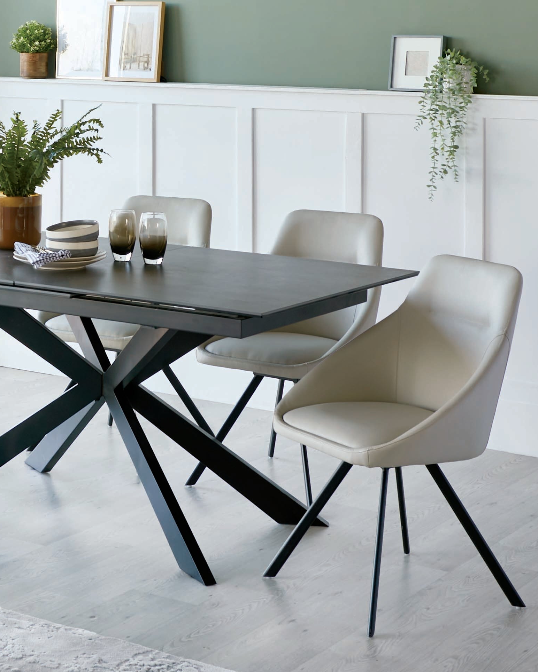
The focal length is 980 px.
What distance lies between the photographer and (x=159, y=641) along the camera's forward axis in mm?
2474

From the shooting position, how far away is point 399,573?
113 inches

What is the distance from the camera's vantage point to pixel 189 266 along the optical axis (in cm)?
306

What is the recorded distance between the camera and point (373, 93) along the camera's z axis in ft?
13.3

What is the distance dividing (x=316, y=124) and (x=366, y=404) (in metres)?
1.77

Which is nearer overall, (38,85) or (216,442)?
(216,442)

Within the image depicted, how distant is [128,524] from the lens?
3.22 m

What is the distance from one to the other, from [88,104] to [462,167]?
76.9 inches

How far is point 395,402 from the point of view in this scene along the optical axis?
2938 millimetres

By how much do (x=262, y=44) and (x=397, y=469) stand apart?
235cm

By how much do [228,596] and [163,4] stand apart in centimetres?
296

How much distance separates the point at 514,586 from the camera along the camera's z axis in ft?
9.21

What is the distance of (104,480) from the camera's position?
3.61m

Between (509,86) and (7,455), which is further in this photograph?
(509,86)

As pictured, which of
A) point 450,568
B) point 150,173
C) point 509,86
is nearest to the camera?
point 450,568

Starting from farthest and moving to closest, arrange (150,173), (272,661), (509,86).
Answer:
(150,173)
(509,86)
(272,661)

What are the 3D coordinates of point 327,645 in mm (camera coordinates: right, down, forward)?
(148, 779, 2467)

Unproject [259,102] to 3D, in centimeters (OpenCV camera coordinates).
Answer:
(-4, -104, 436)

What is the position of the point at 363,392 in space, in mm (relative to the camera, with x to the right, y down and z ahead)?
(284, 168, 2928)

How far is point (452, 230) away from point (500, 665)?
2050mm

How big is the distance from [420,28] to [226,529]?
2.18 metres

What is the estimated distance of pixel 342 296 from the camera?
9.06 ft

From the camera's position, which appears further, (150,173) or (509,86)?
(150,173)
